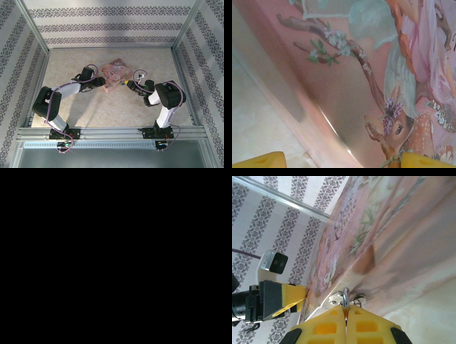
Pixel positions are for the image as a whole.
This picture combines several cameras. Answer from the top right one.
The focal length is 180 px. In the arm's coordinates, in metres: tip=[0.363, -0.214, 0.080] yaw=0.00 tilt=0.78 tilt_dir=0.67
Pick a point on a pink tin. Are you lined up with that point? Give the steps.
Pink tin: at (348, 98)
Going straight down, the gripper lands at: (341, 162)
Error right in the picture ≈ -0.010 m (as if seen from straight overhead; perspective puts the point's pixel right of the landing spot)
Error up in the picture ≈ 0.033 m
Picture right, in the arm's axes = (cos(yaw), sin(yaw)) = (cos(0.00), sin(0.00)) = (1.000, 0.000)
Picture up, in the arm's axes = (-sin(yaw), cos(yaw)) = (0.000, 1.000)
Move = error right × picture right + error up × picture up = -0.010 × (1.000, 0.000) + 0.033 × (0.000, 1.000) = (-0.010, 0.033) m
Target = tip + move = (0.363, -0.214) + (-0.010, 0.033) = (0.353, -0.181) m
Length of the move = √((-0.010)² + 0.033²) = 0.034 m
Lined up (within 0.02 m)? 0.034 ≥ 0.02, so no
